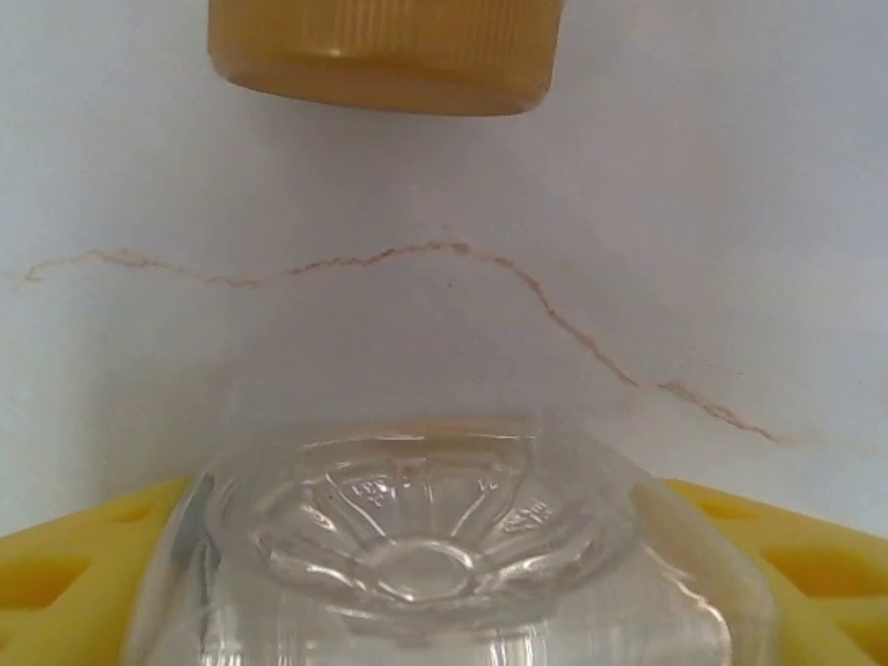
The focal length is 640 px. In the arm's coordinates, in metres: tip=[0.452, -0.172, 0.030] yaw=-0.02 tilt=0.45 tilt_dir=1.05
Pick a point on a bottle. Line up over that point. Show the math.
Bottle: pixel (426, 536)
Where the gripper would land: (428, 512)
Gap right in the image ≈ -0.001 m
Gap up in the image ≈ -0.002 m
Image right, in the arm's axes = (cos(yaw), sin(yaw)) = (cos(-0.02), sin(-0.02)) = (1.000, -0.020)
Image up, in the arm's axes = (-sin(yaw), cos(yaw)) = (0.020, 1.000)
Move = gap right * image right + gap up * image up = -0.001 * (1.000, -0.020) + (-0.002) * (0.020, 1.000) = (-0.001, -0.002) m
New position = tip + move = (0.452, -0.172) + (-0.001, -0.002) = (0.451, -0.174) m
Distance to move = sqrt((-0.001)^2 + (-0.002)^2) = 0.002 m
Lined up already (within 0.02 m)? 0.002 < 0.02, so yes
